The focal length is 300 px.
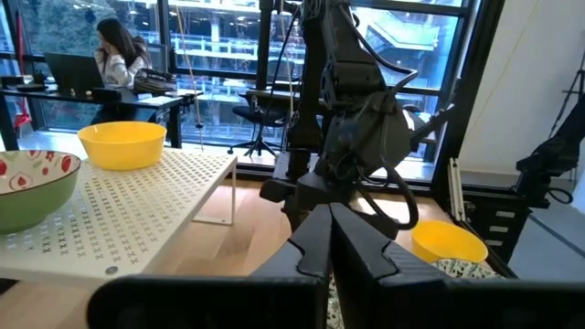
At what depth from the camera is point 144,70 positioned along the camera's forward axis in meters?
2.216

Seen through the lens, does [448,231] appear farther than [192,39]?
No

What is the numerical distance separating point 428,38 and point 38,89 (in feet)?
11.071

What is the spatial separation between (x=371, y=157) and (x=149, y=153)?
0.327 metres

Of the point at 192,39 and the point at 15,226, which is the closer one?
the point at 15,226

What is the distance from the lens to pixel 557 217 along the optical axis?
9.225ft

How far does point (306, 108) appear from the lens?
66.0 cm

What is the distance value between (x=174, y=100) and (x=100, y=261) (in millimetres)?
1950

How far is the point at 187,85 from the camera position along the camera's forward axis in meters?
3.103

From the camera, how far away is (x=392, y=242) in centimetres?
7.3

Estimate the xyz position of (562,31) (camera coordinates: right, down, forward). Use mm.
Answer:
(2408, -1227, 2645)

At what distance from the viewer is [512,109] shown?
2.863 metres

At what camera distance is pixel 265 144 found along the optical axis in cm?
293.6

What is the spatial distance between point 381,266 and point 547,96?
3.734m

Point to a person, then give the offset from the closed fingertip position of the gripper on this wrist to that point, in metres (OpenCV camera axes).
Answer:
(115,55), offset (-1.247, -0.793, 1.909)

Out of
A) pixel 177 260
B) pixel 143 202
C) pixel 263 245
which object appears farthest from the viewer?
pixel 263 245

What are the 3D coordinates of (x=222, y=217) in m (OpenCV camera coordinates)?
(-0.147, 0.102, 0.600)

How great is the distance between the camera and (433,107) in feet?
10.926
